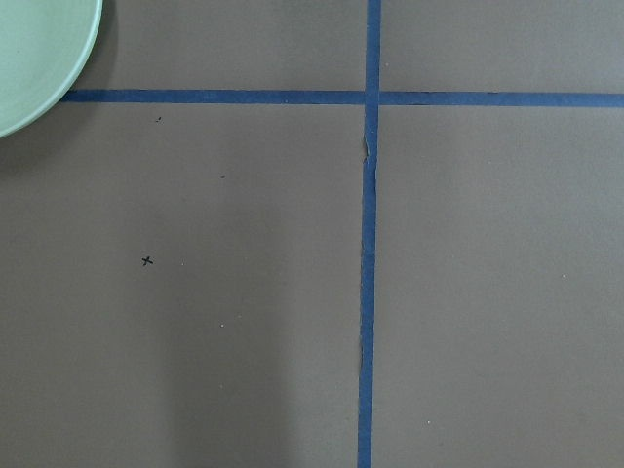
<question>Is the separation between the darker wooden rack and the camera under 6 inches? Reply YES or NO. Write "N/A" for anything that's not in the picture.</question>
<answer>N/A</answer>
<question>Find a green plate and give the pixel. Write "N/A" for anything that's not in the picture.</question>
<answer><39, 50></answer>
<question>How far back from the lens is pixel <21, 434>? No need to be exact. Don't use digits.</question>
<answer>fourteen inches</answer>
